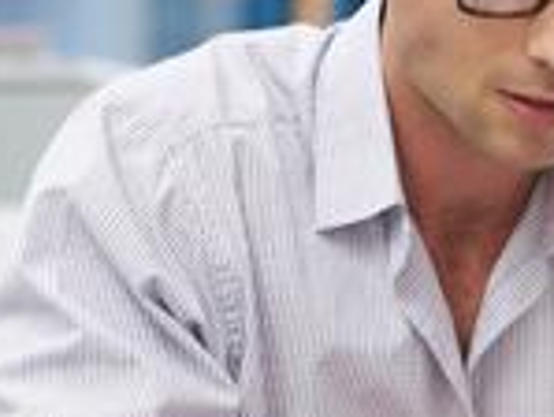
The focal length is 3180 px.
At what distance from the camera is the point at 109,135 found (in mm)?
2138

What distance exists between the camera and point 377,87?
7.07 feet

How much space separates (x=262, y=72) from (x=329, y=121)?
8cm

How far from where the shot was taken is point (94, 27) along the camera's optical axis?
9.39 m

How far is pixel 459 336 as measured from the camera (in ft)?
7.04

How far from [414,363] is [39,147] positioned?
6.45 feet

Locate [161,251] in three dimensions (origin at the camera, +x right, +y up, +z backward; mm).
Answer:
(-74, -28, -2086)

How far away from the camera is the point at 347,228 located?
2.12m

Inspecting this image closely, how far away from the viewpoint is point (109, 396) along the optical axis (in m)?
2.01

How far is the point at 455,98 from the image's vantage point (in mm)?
2068

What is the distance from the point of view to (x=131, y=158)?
2.13 m

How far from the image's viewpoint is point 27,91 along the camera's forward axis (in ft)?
13.1

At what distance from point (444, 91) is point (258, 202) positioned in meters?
0.15

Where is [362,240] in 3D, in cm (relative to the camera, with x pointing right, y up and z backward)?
(6, -2, -212)

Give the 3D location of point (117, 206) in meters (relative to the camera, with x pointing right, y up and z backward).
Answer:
(-0.10, 0.00, -2.09)

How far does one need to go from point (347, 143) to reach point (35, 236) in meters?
0.22
